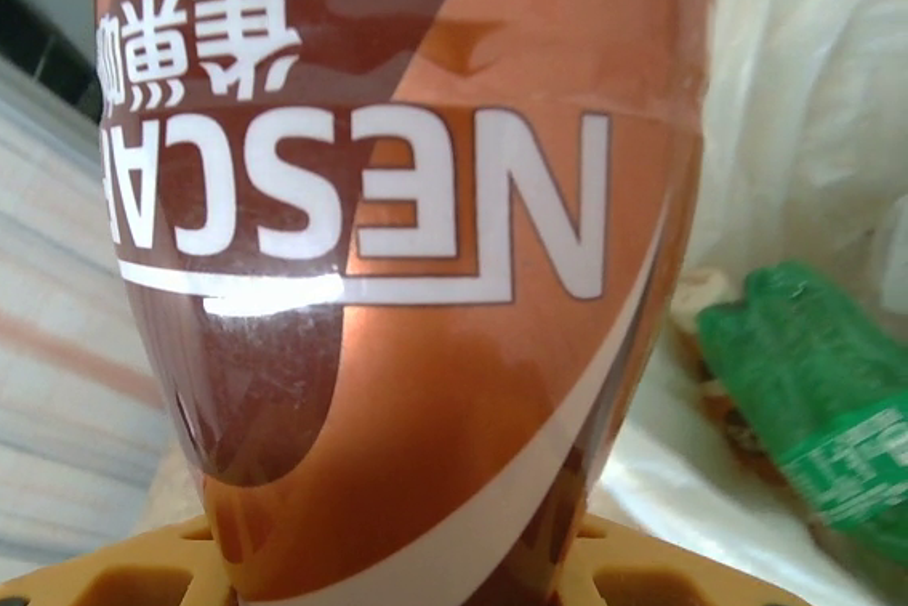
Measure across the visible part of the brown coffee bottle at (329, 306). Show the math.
True size ≈ 5.2 cm
Edges: (132, 306), (663, 306)
Size in the image = 663 − 132 = 531 px
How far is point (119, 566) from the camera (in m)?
0.07
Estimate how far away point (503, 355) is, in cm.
5.2
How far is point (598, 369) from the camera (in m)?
0.06
